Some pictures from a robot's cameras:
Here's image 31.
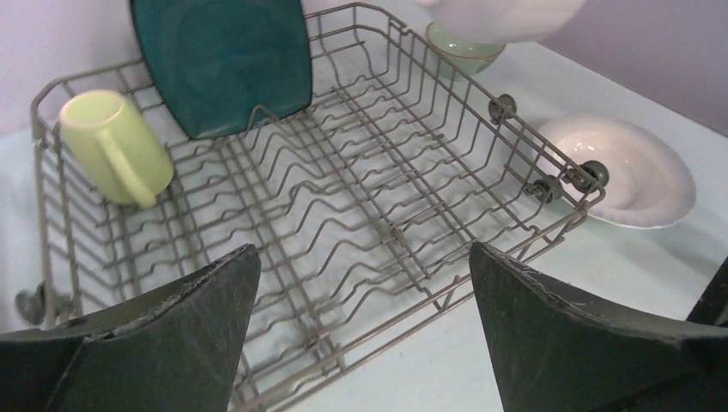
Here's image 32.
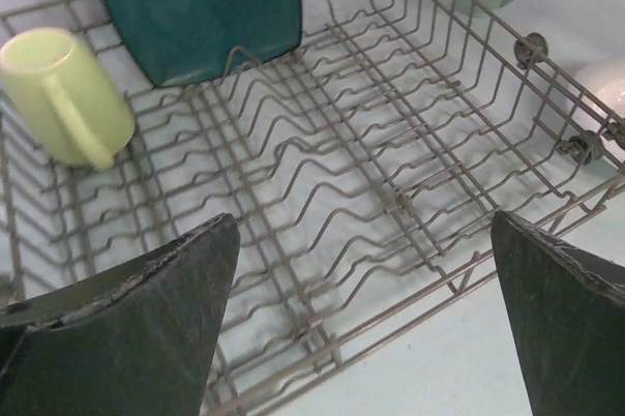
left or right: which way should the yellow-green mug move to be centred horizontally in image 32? right
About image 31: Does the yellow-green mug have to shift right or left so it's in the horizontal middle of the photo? right
